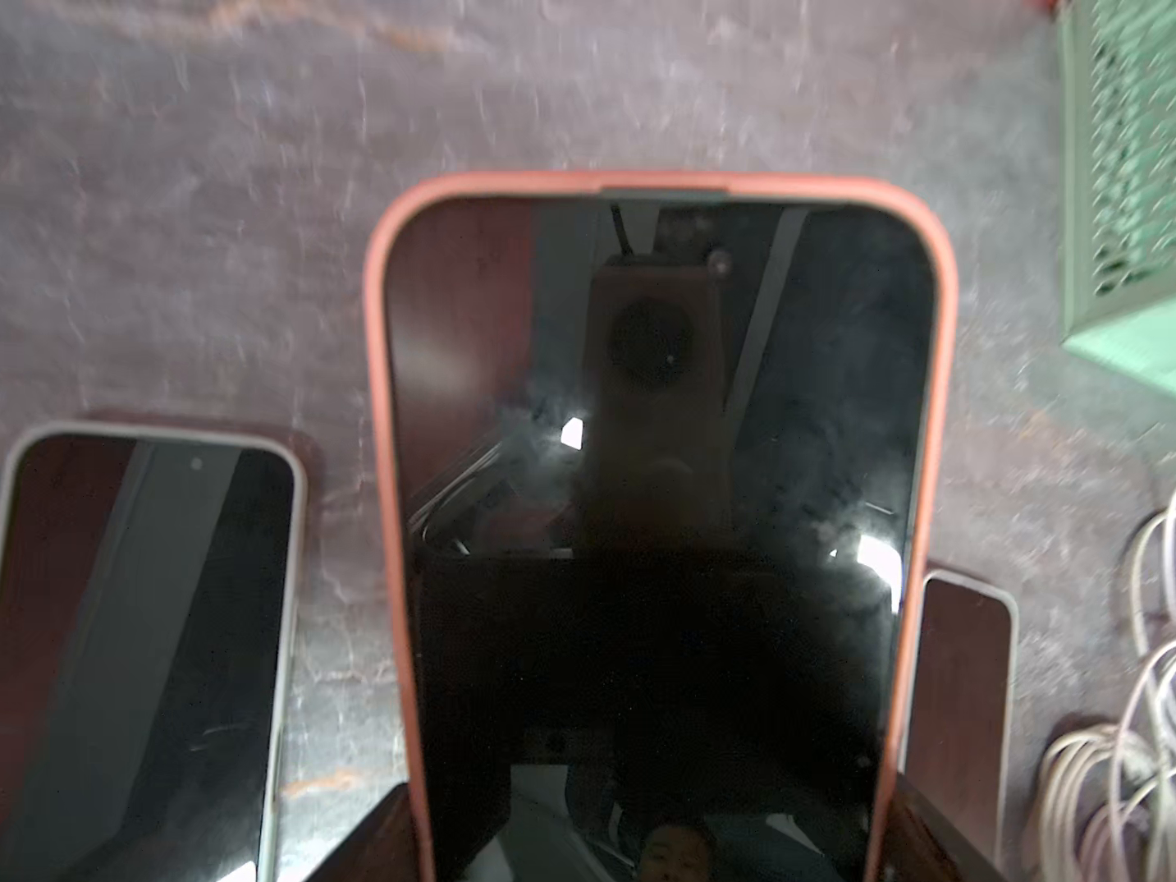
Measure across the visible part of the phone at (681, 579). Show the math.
True size ≈ 7.5 cm
Opposite edges: (388, 579), (913, 579)
Size in pixels = 913 - 388 = 525 px
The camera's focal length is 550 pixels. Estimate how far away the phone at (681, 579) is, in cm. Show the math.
Distance = focal length * true size / size in pixels = 550 * 7.5 / 525 = 7.9 cm
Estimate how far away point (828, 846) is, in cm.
8.4
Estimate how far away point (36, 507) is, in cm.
16.2
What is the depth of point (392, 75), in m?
0.225
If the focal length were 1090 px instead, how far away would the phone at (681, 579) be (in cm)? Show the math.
Distance = focal length * true size / size in pixels = 1090 * 7.5 / 525 = 15.6 cm
